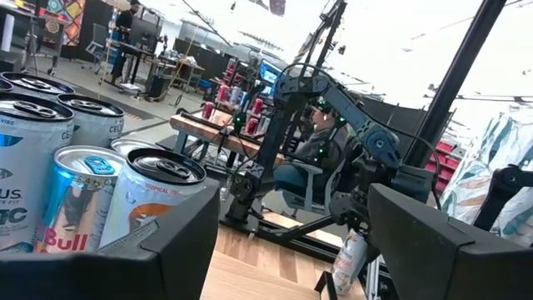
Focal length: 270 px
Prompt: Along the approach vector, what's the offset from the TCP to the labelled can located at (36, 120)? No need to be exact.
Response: 8 cm

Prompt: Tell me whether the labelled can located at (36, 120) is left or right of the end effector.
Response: Left

